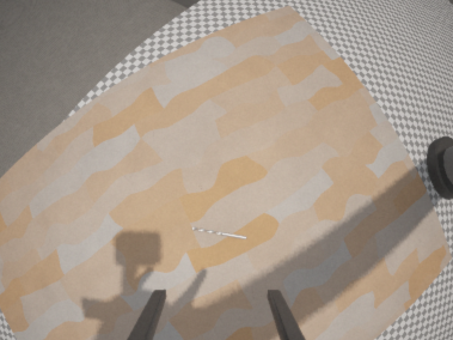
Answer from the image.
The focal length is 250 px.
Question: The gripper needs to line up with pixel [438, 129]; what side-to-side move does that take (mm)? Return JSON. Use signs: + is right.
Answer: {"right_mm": 334}

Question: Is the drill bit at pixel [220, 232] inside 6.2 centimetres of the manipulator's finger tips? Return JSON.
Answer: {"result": false}

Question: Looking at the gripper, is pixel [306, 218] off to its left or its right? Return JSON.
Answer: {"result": "right"}

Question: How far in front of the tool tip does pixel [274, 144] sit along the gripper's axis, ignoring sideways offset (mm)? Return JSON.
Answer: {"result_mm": 173}

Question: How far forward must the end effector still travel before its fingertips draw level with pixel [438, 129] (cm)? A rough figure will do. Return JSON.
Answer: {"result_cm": 19}

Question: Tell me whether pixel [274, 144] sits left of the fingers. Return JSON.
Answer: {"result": false}

